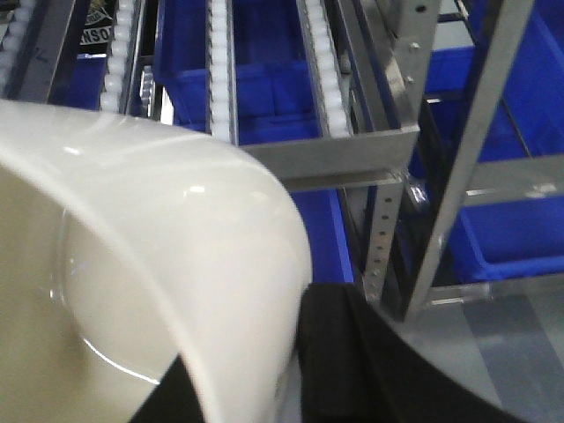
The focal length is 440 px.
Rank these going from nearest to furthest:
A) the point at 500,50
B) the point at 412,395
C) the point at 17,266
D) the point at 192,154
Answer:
the point at 412,395
the point at 192,154
the point at 17,266
the point at 500,50

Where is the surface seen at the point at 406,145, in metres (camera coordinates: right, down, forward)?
(0.155, -0.060, 0.541)

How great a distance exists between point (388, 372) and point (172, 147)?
0.209 ft

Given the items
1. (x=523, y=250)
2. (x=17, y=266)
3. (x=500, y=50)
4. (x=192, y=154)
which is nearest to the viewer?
(x=192, y=154)

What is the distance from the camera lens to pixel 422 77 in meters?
0.595

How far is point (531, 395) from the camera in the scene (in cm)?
112.5

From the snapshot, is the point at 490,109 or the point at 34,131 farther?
the point at 490,109

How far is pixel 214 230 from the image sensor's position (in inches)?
3.36

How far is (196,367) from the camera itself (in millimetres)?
69

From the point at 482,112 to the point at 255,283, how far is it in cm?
57.2

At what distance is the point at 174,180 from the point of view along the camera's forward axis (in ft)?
0.287

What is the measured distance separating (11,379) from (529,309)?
1357mm

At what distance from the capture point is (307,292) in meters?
0.108

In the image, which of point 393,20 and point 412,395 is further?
point 393,20

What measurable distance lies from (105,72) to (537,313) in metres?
1.234

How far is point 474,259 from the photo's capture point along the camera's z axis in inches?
39.92

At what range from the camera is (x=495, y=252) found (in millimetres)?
1124

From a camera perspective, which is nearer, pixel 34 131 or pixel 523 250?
pixel 34 131

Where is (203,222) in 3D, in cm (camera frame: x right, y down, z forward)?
(-1.5, 0.5, 8.5)

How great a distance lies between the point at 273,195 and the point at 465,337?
1.279 meters

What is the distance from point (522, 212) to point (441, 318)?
366mm

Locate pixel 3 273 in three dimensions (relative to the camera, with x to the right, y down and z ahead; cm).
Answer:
(-9.5, 2.7, 14.9)

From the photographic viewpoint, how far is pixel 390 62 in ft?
1.846
